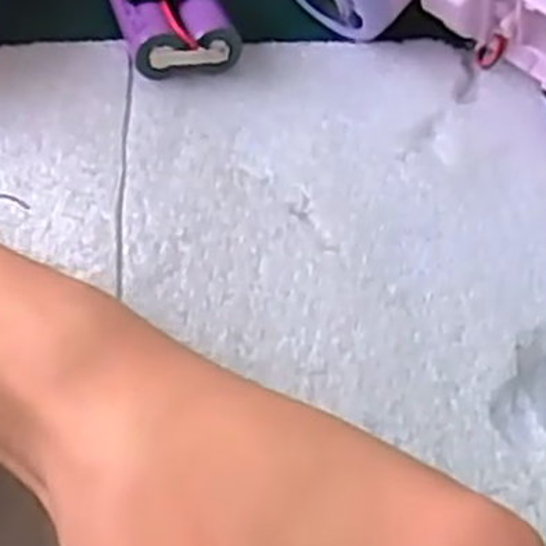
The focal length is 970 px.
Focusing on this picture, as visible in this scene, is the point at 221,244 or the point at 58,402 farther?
the point at 221,244

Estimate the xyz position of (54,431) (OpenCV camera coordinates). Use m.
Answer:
(-0.039, 0.028, 0.172)

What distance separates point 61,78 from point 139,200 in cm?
6.1

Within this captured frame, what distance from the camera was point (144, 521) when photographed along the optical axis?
0.160 meters

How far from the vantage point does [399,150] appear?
0.311m

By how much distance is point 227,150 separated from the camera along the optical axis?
308mm

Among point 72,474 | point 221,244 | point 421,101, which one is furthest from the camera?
point 421,101

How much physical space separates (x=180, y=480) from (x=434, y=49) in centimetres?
22.9

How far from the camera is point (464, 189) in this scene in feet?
1.007

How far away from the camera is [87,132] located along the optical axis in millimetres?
307

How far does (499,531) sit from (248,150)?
0.570 feet

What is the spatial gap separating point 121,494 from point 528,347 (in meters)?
0.153

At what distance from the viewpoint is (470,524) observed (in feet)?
0.527

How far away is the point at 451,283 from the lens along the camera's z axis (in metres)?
0.288

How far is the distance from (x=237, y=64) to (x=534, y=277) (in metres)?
0.121

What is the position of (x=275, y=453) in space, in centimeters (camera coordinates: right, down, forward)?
(0.0, 3.0, 16.6)

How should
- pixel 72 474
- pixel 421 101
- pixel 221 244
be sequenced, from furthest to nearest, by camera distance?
pixel 421 101 > pixel 221 244 > pixel 72 474

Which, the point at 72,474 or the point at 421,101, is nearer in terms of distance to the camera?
the point at 72,474

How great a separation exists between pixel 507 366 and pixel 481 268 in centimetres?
3.2

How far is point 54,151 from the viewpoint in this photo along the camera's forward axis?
30.1cm

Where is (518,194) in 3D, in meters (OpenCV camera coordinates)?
(0.076, -0.025, 0.307)

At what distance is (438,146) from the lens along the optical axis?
316mm

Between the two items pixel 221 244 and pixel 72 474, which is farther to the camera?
pixel 221 244
